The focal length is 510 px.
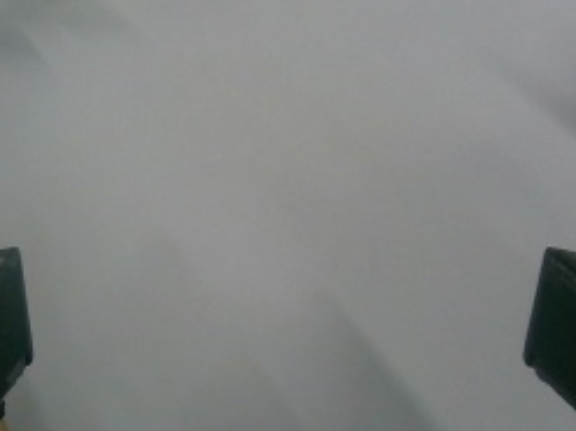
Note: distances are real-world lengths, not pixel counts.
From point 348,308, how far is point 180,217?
6.0cm

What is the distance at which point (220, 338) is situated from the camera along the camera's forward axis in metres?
0.142

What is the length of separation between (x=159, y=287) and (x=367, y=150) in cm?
8.6

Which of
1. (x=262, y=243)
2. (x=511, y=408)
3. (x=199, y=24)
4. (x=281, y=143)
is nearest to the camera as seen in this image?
(x=511, y=408)

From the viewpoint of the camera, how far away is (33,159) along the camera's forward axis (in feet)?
0.569

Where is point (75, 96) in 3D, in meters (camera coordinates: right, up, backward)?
(-0.083, 0.046, -0.191)

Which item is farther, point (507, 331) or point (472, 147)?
point (472, 147)

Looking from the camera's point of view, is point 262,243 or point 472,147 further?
point 472,147

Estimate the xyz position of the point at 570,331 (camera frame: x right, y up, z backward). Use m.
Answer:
(0.043, -0.018, -0.082)

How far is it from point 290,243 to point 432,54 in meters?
0.105

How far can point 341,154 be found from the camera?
0.181m

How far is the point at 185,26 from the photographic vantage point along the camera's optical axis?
0.708 feet

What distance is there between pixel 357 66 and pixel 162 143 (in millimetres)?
84

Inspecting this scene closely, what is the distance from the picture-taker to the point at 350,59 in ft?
0.683

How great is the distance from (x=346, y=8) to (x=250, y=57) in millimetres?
51

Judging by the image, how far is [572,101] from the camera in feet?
0.658

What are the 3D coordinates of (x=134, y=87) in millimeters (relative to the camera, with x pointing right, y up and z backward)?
(-61, 50, -195)

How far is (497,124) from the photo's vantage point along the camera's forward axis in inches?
7.58

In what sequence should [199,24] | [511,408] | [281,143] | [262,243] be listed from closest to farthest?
1. [511,408]
2. [262,243]
3. [281,143]
4. [199,24]

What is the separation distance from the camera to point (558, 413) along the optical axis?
0.138 meters

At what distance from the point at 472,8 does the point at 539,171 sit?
88mm

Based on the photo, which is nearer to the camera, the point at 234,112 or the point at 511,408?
the point at 511,408

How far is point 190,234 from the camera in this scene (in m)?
0.160
